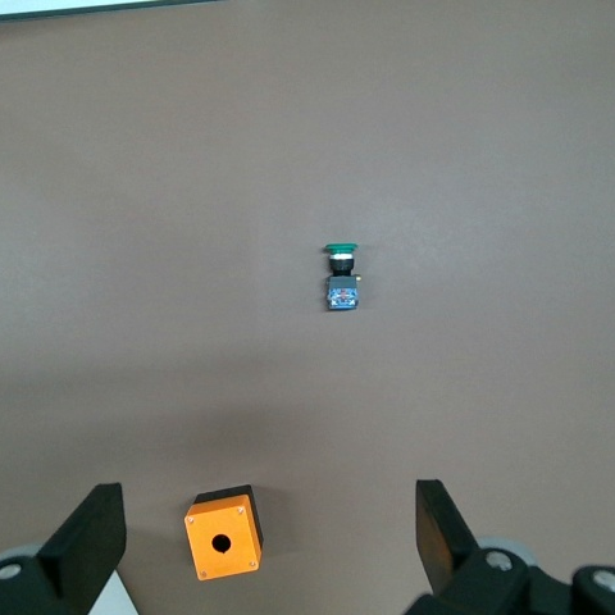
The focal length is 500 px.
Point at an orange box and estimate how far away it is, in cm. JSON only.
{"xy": [224, 532], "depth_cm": 56.5}
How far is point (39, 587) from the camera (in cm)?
9.8
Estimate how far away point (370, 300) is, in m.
0.613
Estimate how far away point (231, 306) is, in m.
0.617
